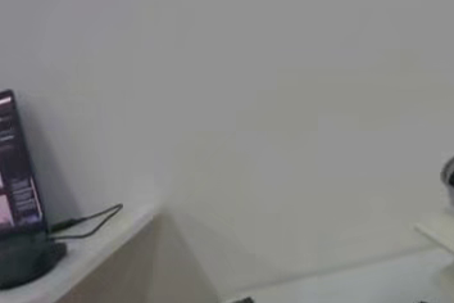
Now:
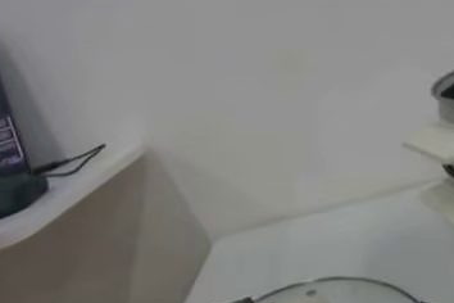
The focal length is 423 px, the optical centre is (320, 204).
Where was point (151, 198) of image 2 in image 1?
[164, 256]
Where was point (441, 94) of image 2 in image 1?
[450, 179]
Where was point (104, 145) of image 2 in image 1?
[121, 205]
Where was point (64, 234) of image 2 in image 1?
[76, 289]
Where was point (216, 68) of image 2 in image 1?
[231, 134]
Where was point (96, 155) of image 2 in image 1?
[113, 217]
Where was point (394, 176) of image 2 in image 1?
[402, 238]
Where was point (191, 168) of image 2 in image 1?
[204, 228]
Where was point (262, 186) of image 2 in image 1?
[272, 246]
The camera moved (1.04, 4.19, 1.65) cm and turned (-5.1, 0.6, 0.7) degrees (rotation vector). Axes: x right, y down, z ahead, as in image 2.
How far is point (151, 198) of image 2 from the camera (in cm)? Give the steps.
Match in image 1: (164, 256)
Lens distortion: small
Without the rotation = (164, 256) rotated by (5.1, -0.6, -0.7) degrees = (160, 220)
Disparity in y = 220 - 198 = 22 px
Pixels from centre = 220 - 204 = 16 px
Depth = (focal length * move down - pixels from centre * move ahead) / disparity = (423 * 4.19 - 16 * 1.65) / 22 = (1772.37 - 26.4) / 22 = 1745.97 / 22 = 79.4 cm
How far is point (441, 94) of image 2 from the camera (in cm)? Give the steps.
Match in image 1: (450, 179)
Lens distortion: small
Without the rotation = (450, 179) rotated by (5.1, -0.6, -0.7) degrees = (446, 139)
Disparity in y = 139 - 94 = 45 px
Pixels from centre = 139 - 204 = -65 px
Depth = (focal length * move down - pixels from centre * move ahead) / disparity = (423 * 4.19 - (-65) * 1.65) / 45 = (1772.37 - (-107.25)) / 45 = 1879.62 / 45 = 41.8 cm
